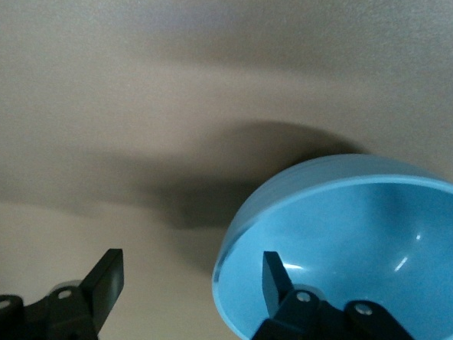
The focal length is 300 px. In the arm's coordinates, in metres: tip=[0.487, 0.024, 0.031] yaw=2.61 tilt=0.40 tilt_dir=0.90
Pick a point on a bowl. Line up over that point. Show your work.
Bowl: pixel (347, 248)
Going straight down, the gripper lands at: (199, 224)
Error right in the image ≈ 0.098 m
Error up in the image ≈ -0.011 m
Image right, in the arm's axes = (cos(yaw), sin(yaw)) = (cos(2.61), sin(2.61)) = (-0.862, 0.507)
Image up, in the arm's axes = (-sin(yaw), cos(yaw)) = (-0.507, -0.862)
Move = error right · image right + error up · image up = 0.098 · (-0.862, 0.507) + (-0.011) · (-0.507, -0.862) = (-0.079, 0.059) m
New position = tip + move = (0.487, 0.024) + (-0.079, 0.059) = (0.408, 0.083) m
Distance to move = √((-0.079)² + 0.059²) = 0.099 m
Lined up already (within 0.02 m)? 0.099 ≥ 0.02, so no
